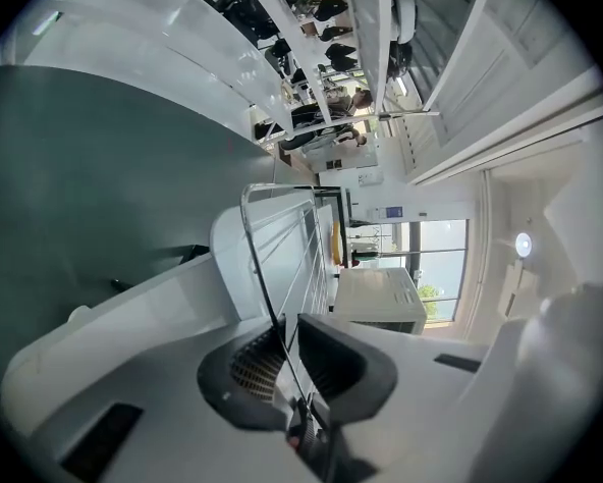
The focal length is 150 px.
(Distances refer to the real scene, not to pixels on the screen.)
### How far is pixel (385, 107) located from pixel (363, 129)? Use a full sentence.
The vector from pixel (385, 107) to pixel (363, 129) has a length of 1.01 m.

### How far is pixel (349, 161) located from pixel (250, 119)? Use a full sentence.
The vector from pixel (349, 161) to pixel (250, 119) has a length of 3.03 m.

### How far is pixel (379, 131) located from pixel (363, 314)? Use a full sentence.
The vector from pixel (379, 131) to pixel (363, 314) has a length of 4.94 m.

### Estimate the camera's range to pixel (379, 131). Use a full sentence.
The camera is separated from pixel (379, 131) by 3.52 m.

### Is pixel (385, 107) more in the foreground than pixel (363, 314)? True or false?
False

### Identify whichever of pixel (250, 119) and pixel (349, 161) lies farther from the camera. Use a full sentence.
Of pixel (250, 119) and pixel (349, 161), the camera is farther from pixel (349, 161).

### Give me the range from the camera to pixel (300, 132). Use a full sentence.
The estimated depth of pixel (300, 132) from the camera is 1.27 m.

